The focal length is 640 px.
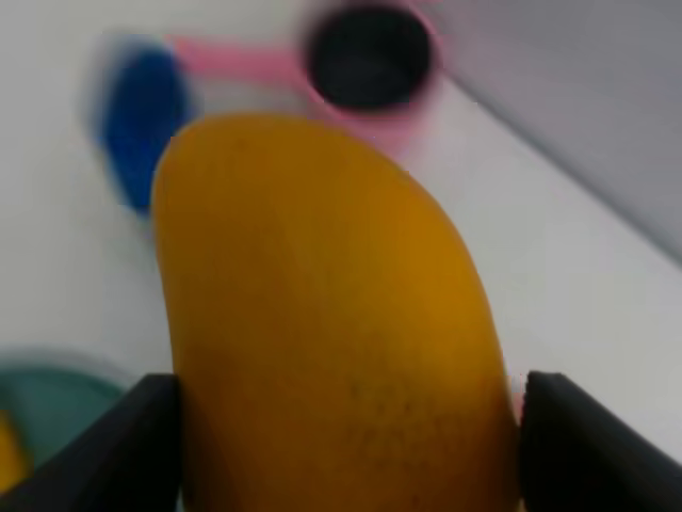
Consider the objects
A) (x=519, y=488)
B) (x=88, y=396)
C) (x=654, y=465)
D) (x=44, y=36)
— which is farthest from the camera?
(x=44, y=36)

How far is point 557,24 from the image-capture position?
1.197 feet

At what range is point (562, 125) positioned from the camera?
41.5 centimetres

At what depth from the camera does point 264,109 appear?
414 millimetres

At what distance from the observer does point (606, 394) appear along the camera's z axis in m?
0.364

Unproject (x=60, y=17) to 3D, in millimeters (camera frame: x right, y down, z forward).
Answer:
(-186, -162, 432)

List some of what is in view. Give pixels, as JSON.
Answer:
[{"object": "mango", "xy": [319, 319]}]

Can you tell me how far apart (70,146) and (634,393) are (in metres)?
0.366

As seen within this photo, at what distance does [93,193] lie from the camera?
1.293ft

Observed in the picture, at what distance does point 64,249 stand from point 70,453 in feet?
1.053

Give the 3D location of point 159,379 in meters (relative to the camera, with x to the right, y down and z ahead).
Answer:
(-0.031, 0.021, 0.112)

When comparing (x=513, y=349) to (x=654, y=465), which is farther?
(x=513, y=349)

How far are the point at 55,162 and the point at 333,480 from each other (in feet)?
1.188

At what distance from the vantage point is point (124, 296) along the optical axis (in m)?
0.373

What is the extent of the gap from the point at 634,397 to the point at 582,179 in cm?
13.5

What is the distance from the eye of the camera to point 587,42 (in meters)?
0.355

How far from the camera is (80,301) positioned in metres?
0.371
